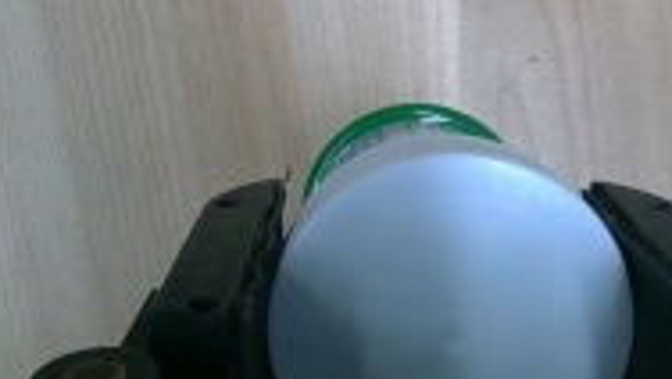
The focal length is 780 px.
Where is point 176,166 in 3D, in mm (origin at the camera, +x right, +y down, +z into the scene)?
(-36, -5, 177)

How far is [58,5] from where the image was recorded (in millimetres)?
172

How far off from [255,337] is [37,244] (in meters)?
0.117

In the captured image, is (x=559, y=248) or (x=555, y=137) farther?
(x=555, y=137)

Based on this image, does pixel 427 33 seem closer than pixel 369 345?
No

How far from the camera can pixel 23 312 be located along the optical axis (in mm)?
184

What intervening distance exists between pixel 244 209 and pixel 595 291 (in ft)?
0.142

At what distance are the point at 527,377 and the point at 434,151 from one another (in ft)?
0.088

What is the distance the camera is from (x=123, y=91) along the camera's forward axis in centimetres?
17.5

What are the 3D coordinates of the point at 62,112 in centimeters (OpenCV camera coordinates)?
(-6.1, -1.7, 17.6)

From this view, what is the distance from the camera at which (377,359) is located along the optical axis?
0.277ft

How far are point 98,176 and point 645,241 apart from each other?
12.8 centimetres

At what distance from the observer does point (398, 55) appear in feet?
0.565

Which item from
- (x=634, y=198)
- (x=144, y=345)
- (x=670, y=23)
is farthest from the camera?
(x=670, y=23)

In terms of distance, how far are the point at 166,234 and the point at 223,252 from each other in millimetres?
97

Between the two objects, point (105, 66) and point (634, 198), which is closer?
point (634, 198)

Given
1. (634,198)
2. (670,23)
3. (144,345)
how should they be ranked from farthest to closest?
(670,23)
(634,198)
(144,345)

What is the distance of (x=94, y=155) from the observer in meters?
0.177

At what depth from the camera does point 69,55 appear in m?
0.173

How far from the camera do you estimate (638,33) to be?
17.1 cm

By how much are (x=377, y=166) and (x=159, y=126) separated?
0.104 metres

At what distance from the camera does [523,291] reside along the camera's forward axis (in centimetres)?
8.3

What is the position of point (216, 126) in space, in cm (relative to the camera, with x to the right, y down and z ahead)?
(-2.7, -1.4, 17.6)
